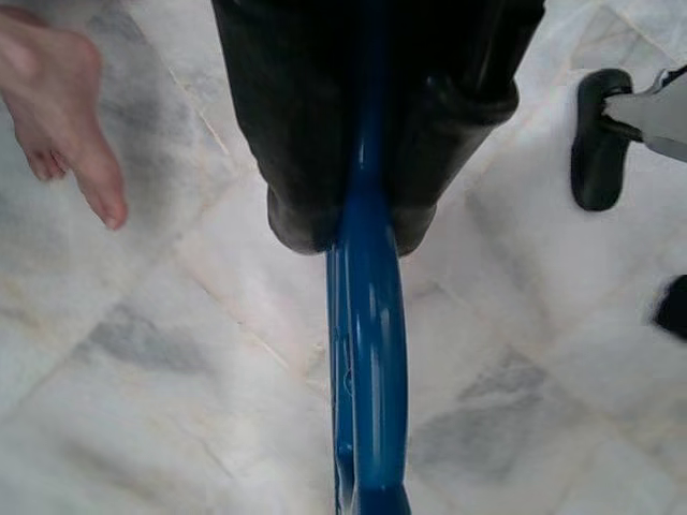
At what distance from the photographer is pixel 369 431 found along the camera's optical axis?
0.225 ft

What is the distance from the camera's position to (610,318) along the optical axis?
630mm

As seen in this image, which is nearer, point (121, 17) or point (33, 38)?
point (33, 38)

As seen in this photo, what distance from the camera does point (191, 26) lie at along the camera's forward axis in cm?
59.7

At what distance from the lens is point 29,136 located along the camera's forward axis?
0.530m

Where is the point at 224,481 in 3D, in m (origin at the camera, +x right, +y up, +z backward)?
(-0.186, -0.335, -0.663)

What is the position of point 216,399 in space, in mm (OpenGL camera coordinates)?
(-194, -204, -649)

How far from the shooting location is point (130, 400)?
0.655 meters

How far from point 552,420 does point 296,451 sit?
0.387 metres

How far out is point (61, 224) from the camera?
24.90 inches

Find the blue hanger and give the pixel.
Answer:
[367, 354]

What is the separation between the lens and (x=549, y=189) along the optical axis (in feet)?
2.004

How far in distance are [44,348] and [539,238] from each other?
0.759m

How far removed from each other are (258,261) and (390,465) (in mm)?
576

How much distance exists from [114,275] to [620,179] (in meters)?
0.734

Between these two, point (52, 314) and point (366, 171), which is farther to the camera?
point (52, 314)

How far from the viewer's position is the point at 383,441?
0.223ft

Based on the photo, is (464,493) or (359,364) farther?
(464,493)
